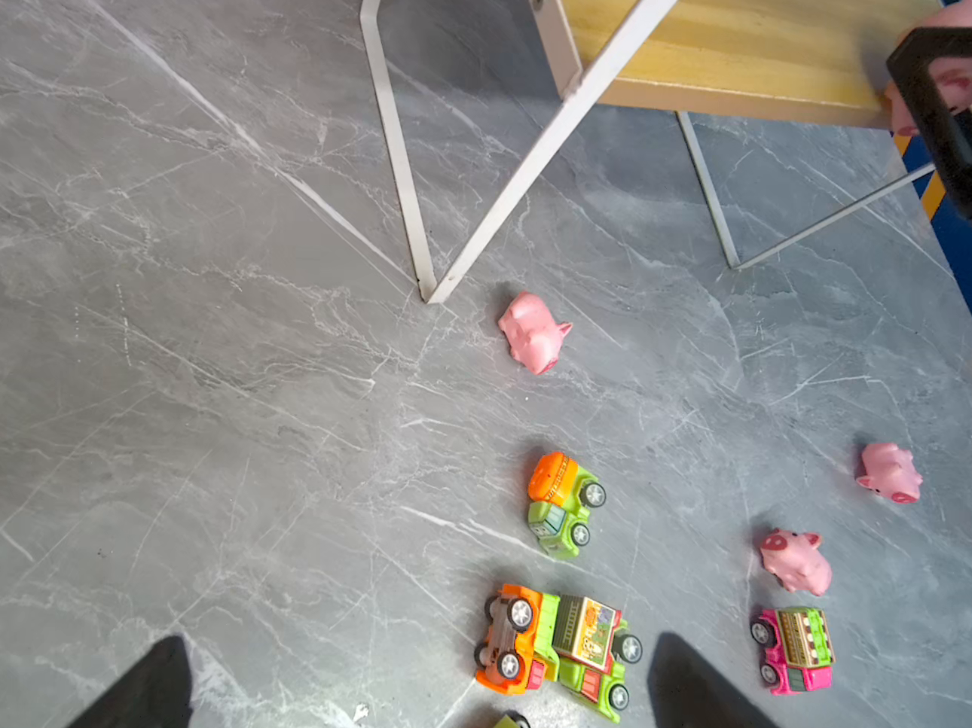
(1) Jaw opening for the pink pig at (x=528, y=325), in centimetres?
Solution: around 4.0 centimetres
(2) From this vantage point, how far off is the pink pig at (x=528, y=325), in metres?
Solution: around 0.303 metres
